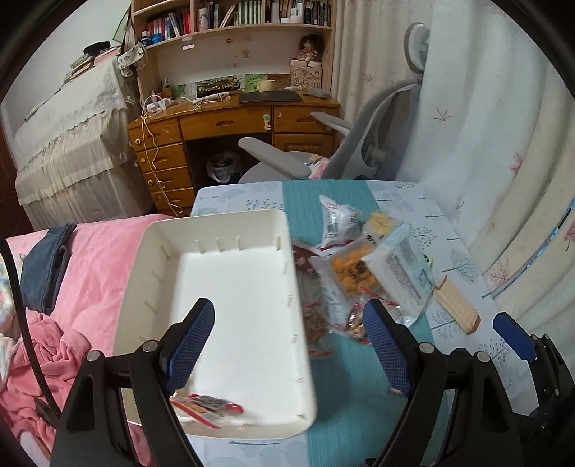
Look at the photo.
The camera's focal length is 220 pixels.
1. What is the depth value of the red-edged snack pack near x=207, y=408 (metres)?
0.187
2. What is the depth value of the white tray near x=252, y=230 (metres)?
0.371
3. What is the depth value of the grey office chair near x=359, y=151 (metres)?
0.547
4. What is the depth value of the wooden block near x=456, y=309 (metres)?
0.301
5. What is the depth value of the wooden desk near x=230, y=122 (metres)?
0.972
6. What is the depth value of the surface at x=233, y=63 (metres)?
1.087
